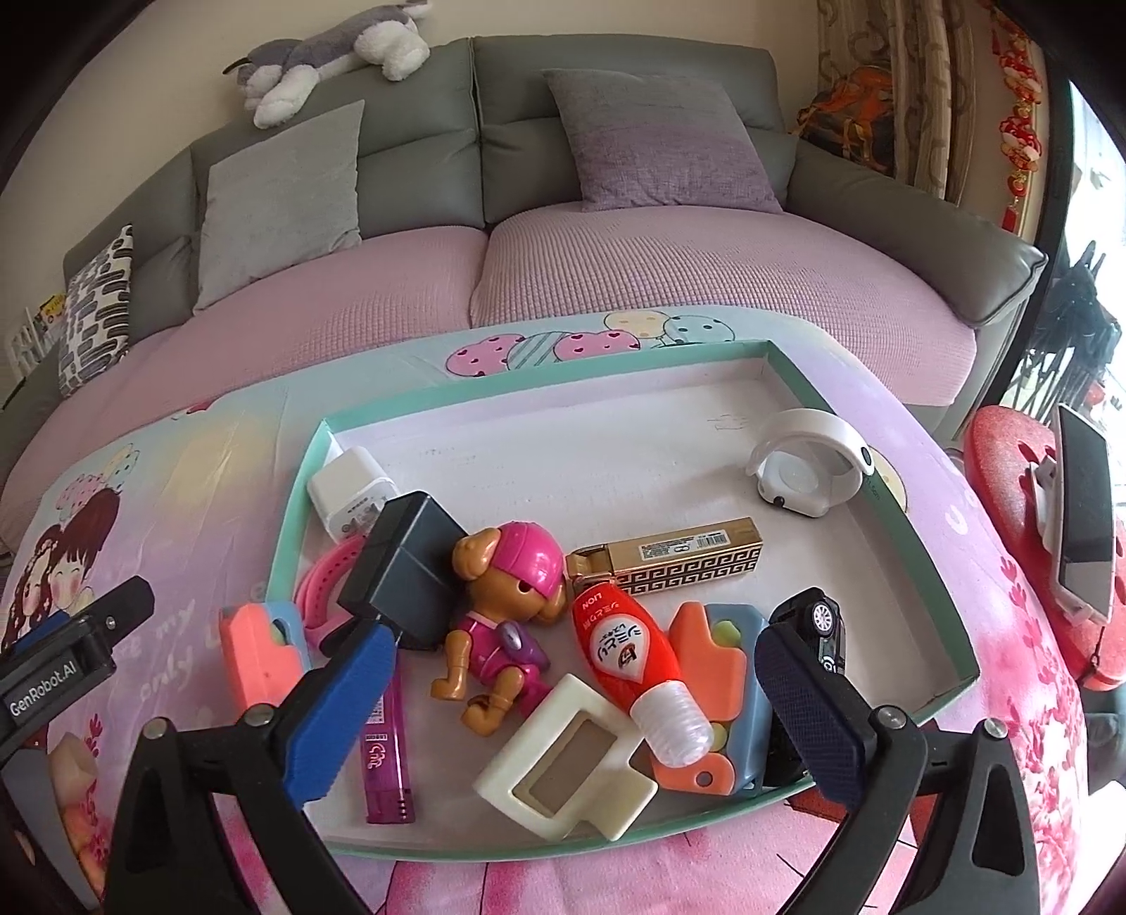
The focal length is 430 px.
If the white charger at pixel (x=350, y=490) were knocked directly away from the pink cap at pixel (x=529, y=554), would it slide toward the left or right edge of the picture? Answer: left
From the camera, which is not to the right of the other, the pink cap at pixel (x=529, y=554) or the white charger at pixel (x=350, y=490)? Answer: the white charger
